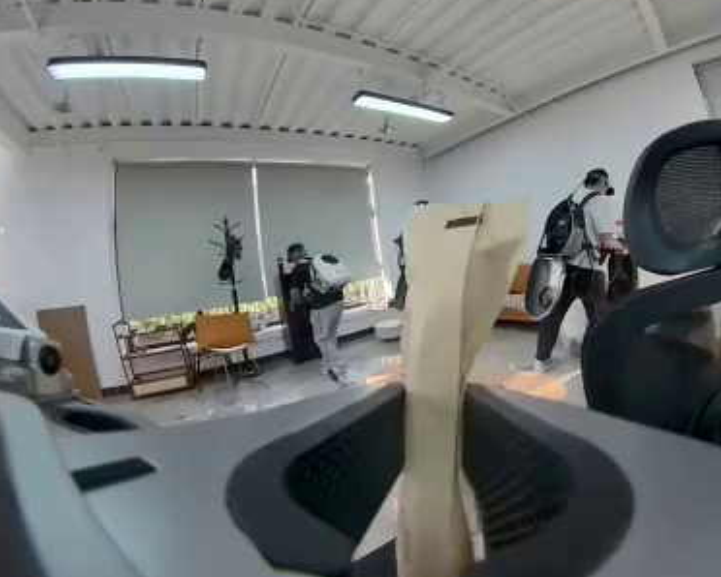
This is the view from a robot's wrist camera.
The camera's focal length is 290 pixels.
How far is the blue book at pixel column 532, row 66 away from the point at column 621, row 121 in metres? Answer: This image doesn't seem to have a blue book in it.
